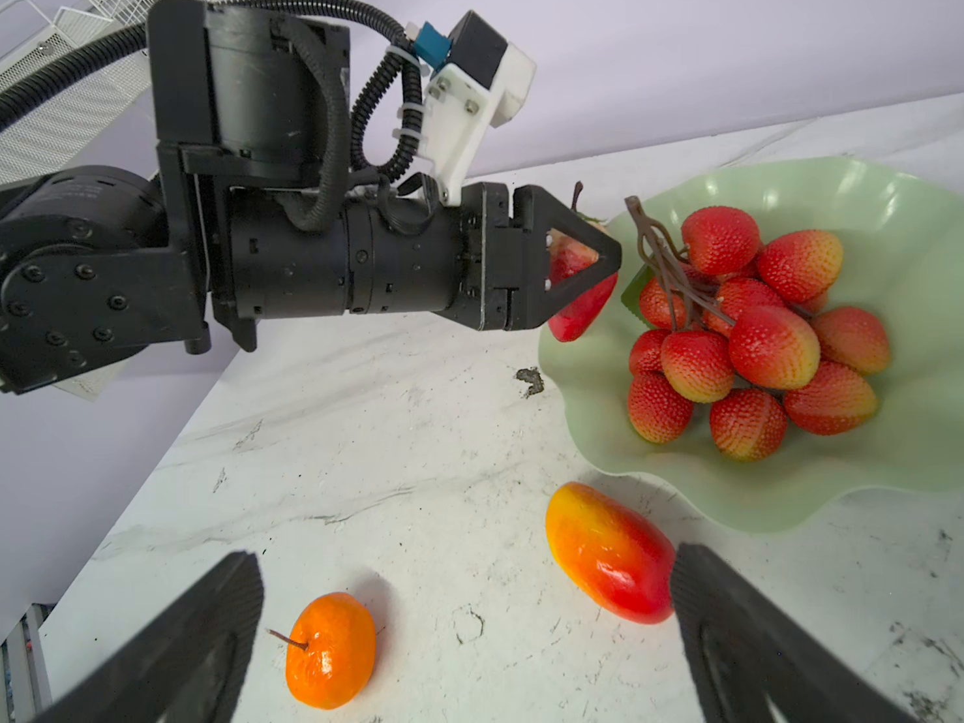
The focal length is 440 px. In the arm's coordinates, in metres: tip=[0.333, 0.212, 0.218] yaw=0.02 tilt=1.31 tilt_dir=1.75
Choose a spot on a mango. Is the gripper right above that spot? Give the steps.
Mango: pixel (608, 554)
Where the gripper would land: (663, 698)
Offset right in the picture ≈ -0.002 m
Offset up in the picture ≈ 0.050 m
Picture right, in the arm's axes = (cos(yaw), sin(yaw)) = (cos(0.02), sin(0.02)) = (1.000, 0.020)
Picture up, in the arm's axes = (-sin(yaw), cos(yaw)) = (-0.020, 1.000)
Move = offset right × picture right + offset up × picture up = -0.002 × (1.000, 0.020) + 0.050 × (-0.020, 1.000) = (-0.003, 0.050) m
Goal = tip + move = (0.333, 0.212) + (-0.003, 0.050) = (0.330, 0.262) m
Distance to move = √((-0.003)² + 0.050²) = 0.050 m
Lined up (within 0.02 m)? 0.050 ≥ 0.02, so no
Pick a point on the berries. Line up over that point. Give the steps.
Berries: pixel (771, 346)
Where the gripper would land: (663, 698)
Offset right in the picture ≈ 0.103 m
Offset up in the picture ≈ 0.108 m
Picture right, in the arm's axes = (cos(yaw), sin(yaw)) = (cos(0.02), sin(0.02)) = (1.000, 0.020)
Picture up, in the arm's axes = (-sin(yaw), cos(yaw)) = (-0.020, 1.000)
Move = offset right × picture right + offset up × picture up = 0.103 × (1.000, 0.020) + 0.108 × (-0.020, 1.000) = (0.101, 0.110) m
Goal = tip + move = (0.333, 0.212) + (0.101, 0.110) = (0.434, 0.322) m
Distance to move = √(0.101² + 0.110²) = 0.149 m
Lined up to begin with (within 0.02 m)? 0.149 ≥ 0.02, so no
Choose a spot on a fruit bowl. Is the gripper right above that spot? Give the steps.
Fruit bowl: pixel (960, 319)
Where the gripper would land: (663, 698)
Offset right in the picture ≈ 0.183 m
Offset up in the picture ≈ 0.112 m
Picture right, in the arm's axes = (cos(yaw), sin(yaw)) = (cos(0.02), sin(0.02)) = (1.000, 0.020)
Picture up, in the arm's axes = (-sin(yaw), cos(yaw)) = (-0.020, 1.000)
Move = offset right × picture right + offset up × picture up = 0.183 × (1.000, 0.020) + 0.112 × (-0.020, 1.000) = (0.181, 0.116) m
Goal = tip + move = (0.333, 0.212) + (0.181, 0.116) = (0.514, 0.328) m
Distance to move = √(0.181² + 0.116²) = 0.215 m
Lined up (within 0.02 m)? 0.215 ≥ 0.02, so no
